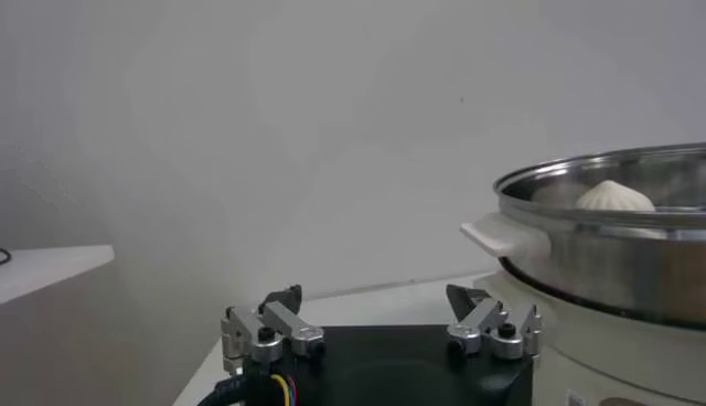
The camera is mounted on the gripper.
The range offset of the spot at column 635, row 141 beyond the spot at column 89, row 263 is 0.21 metres.
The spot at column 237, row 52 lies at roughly 0.62 metres from the camera.
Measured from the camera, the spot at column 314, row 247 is 0.70 metres away.
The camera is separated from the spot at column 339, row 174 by 0.67 metres.
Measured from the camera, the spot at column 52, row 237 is 0.70 metres away.
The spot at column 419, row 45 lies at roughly 0.62 metres from the camera.
